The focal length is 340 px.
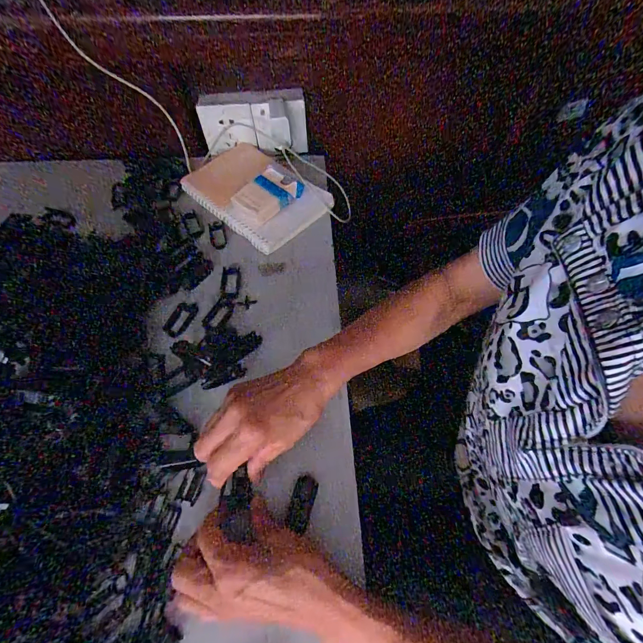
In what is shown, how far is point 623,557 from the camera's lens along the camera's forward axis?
17.8cm

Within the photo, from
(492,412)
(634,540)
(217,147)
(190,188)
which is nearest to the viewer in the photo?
(634,540)

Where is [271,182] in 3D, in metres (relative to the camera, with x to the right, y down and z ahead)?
(-0.073, -0.205, 0.501)

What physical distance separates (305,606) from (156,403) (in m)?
0.23

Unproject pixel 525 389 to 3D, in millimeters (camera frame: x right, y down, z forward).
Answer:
(149, 49, 249)

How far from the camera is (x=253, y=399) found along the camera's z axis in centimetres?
29.5

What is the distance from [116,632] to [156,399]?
0.19 metres

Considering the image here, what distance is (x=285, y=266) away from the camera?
479mm

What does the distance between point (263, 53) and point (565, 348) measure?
1.759 feet

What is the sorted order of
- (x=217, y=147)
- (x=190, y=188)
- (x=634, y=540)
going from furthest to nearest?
(x=217, y=147)
(x=190, y=188)
(x=634, y=540)

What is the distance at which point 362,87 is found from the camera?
0.45 meters

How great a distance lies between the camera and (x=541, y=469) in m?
0.22

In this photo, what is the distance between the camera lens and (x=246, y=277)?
1.512 feet

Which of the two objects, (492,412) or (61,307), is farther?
(61,307)

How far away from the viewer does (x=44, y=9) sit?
374 mm

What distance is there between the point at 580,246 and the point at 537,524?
18.1 centimetres

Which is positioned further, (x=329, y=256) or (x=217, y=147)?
(x=217, y=147)

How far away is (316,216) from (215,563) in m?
0.43

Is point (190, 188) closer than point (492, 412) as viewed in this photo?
No

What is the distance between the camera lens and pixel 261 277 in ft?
1.52

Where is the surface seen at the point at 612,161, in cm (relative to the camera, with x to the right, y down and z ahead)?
(18.2, -10.0, 21.3)

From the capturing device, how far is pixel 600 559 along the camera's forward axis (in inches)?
7.34

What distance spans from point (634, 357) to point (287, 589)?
0.899 ft
